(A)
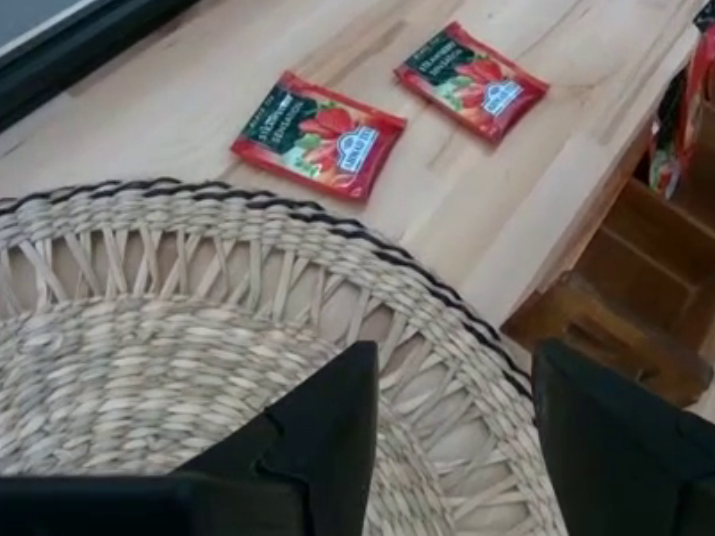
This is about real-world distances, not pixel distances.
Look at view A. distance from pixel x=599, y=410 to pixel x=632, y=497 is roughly 1.2 centimetres
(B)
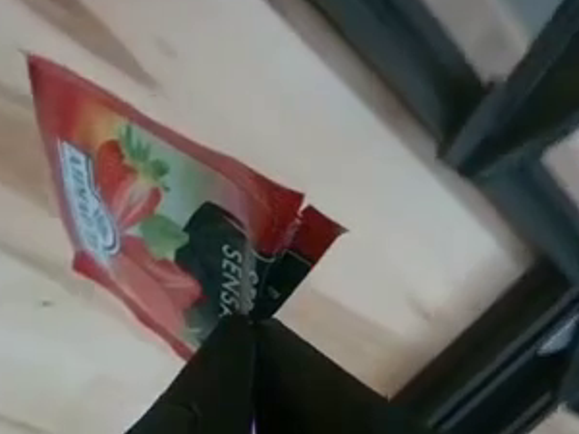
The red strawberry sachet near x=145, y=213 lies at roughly 12.5 centimetres from the camera.
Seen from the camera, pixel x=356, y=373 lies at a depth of 28.5 centimetres.
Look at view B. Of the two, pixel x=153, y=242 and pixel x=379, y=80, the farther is pixel x=379, y=80.
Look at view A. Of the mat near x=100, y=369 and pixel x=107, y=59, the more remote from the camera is pixel x=107, y=59.
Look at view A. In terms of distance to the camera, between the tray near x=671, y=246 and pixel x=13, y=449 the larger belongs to the tray near x=671, y=246.
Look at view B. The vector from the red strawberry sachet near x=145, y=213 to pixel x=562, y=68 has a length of 13.5 centimetres.
